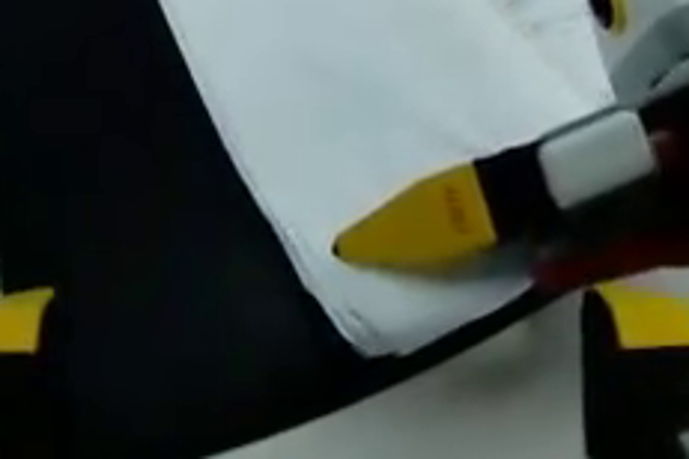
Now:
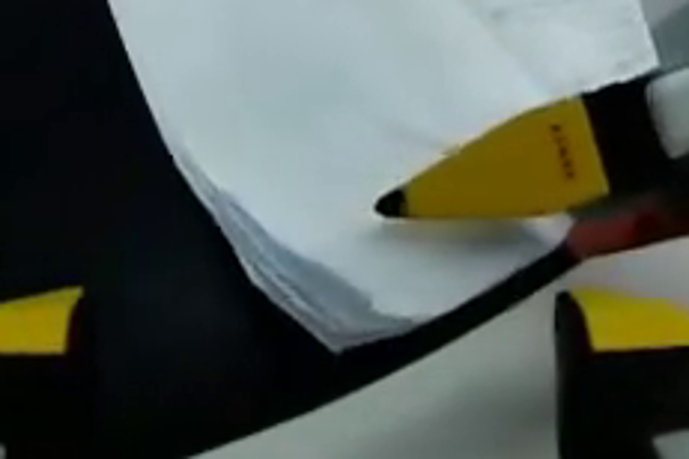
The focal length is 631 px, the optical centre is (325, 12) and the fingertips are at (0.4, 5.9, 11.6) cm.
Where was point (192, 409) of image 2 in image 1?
[240, 407]
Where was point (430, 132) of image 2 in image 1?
[472, 141]
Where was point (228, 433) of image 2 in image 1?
[272, 429]
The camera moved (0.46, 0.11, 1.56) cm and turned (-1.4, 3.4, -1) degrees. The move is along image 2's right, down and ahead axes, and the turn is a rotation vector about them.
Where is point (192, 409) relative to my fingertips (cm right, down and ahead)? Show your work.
Match in image 1: (240, 407)
Lens distortion: too large to triangulate
Estimated depth ≈ 17.1 cm
Right of the camera ≈ -4.3 cm
Down from the camera ≈ 12.9 cm
Offset = (right, down, depth) - fingertips = (-4.3, 12.9, 17.1) - (0.4, 5.9, 11.6) = (-4.7, 7.0, 5.5) cm
Between the fingers? no
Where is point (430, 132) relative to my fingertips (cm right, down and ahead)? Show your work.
Match in image 1: (472, 141)
Lens distortion: small
With the camera's turn undone = (472, 141) rotated by (1.4, -3.4, 1) degrees = (430, 126)
Disparity in y = 126 - 132 = -6 px, too small to triangulate
Estimated depth ≈ 28.4 cm
Right of the camera ≈ 4.9 cm
Down from the camera ≈ 5.6 cm
Offset = (right, down, depth) - fingertips = (4.9, 5.6, 28.4) - (0.4, 5.9, 11.6) = (4.5, -0.3, 16.8) cm
Between the fingers? no
